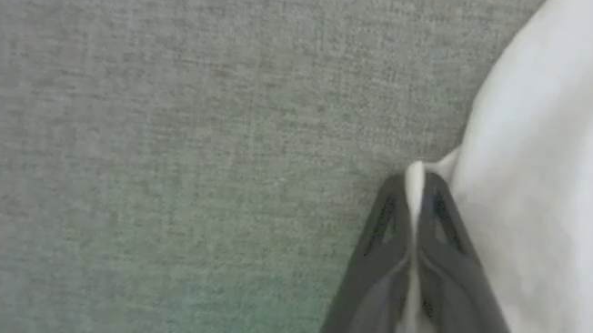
Input: How far away does the point at (467, 211) sit from the point where this was shot? A rough figure will do.
Output: The depth is 9cm.
Input: How far into the scene is the point at (381, 315), counting from the camera? A rough figure will do.
Output: About 7cm from the camera.
Input: Along the viewing direction, how far away is the point at (383, 99)? A rough figure will do.
Output: Close to 9cm.
Input: Along the viewing direction, how far away is the point at (27, 226)? A rough figure will do.
Output: I'd estimate 11cm.
